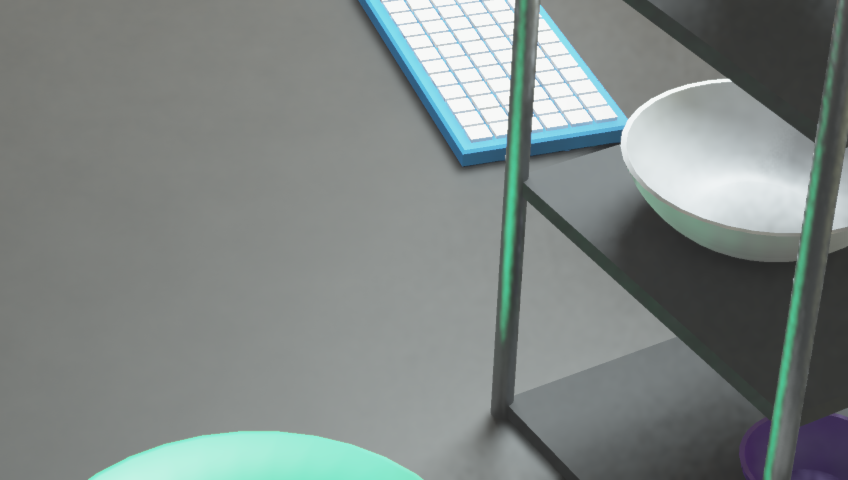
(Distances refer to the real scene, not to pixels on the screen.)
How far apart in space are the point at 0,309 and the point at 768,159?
0.496m

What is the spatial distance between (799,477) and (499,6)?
0.565 m

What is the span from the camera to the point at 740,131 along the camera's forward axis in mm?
1211

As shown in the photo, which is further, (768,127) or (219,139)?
(219,139)

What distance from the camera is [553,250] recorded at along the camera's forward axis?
1.440 metres

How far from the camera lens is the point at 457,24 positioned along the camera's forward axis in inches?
65.11

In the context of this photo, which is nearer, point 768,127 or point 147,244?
point 768,127

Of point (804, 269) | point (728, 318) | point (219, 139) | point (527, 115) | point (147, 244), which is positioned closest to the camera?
point (804, 269)

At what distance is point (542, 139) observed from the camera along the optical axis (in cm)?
152.9

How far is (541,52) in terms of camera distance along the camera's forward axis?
63.87 inches

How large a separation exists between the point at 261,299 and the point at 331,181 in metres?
0.145

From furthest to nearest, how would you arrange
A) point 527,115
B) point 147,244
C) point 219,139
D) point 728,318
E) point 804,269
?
point 219,139 > point 147,244 > point 527,115 > point 728,318 > point 804,269

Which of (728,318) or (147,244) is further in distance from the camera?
(147,244)

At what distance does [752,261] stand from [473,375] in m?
0.246

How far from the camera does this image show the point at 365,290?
1.398 metres

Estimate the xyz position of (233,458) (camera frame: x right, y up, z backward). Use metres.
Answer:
(-0.109, -0.125, -1.234)

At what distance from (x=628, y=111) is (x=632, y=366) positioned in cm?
31.6

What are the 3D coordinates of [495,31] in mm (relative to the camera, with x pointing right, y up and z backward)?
(54, 159, -1646)

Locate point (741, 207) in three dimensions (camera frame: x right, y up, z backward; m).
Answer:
(0.173, 0.018, -1.177)

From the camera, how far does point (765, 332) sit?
1092mm

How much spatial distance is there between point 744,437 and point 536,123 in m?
0.384

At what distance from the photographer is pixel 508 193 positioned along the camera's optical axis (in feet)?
3.949

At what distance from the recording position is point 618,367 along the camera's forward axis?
1.323 m
